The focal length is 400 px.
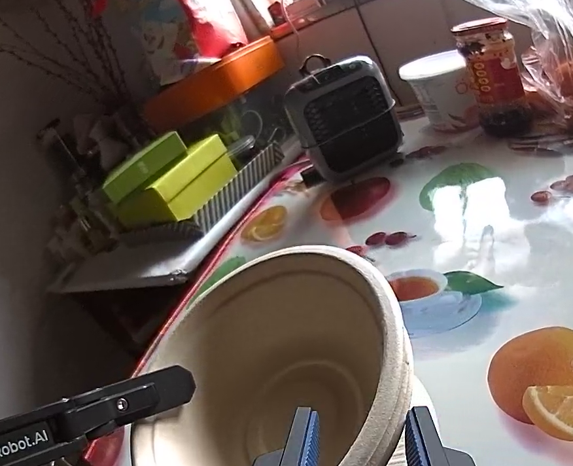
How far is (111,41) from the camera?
34.98 inches

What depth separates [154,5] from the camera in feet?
2.23

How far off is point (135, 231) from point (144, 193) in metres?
0.16

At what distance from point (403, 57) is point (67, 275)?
950 mm

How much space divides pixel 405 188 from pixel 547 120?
0.20 metres

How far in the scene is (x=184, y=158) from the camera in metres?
0.64

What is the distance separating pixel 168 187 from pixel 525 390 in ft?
1.84

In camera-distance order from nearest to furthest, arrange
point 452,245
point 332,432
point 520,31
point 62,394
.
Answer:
point 332,432 < point 452,245 < point 520,31 < point 62,394

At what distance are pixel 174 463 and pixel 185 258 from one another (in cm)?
43.9

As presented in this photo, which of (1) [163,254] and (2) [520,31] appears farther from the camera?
(1) [163,254]

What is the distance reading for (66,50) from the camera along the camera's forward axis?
91.2cm

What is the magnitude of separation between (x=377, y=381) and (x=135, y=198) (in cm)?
60.2

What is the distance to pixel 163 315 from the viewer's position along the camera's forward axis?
3.360ft

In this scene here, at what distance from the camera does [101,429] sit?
13.2cm

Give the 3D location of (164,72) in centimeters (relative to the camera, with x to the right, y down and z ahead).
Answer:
(-25.3, -32.9, 74.8)

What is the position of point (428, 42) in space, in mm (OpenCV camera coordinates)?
(237, -360, 648)

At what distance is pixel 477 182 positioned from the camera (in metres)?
0.35

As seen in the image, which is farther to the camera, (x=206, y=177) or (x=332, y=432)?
(x=206, y=177)

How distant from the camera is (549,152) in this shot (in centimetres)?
33.8

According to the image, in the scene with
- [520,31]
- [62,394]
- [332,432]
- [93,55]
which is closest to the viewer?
[332,432]

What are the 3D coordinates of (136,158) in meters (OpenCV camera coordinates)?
(-0.254, -0.134, 0.643)

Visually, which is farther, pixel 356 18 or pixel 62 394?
pixel 62 394

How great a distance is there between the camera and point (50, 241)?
1.02 meters
